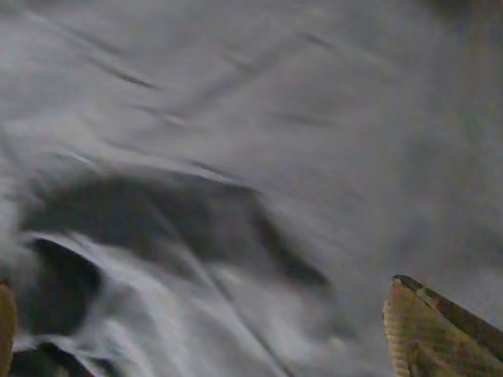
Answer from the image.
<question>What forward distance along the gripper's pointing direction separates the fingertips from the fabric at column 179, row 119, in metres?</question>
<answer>0.155</answer>
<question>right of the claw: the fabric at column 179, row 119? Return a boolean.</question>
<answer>False</answer>
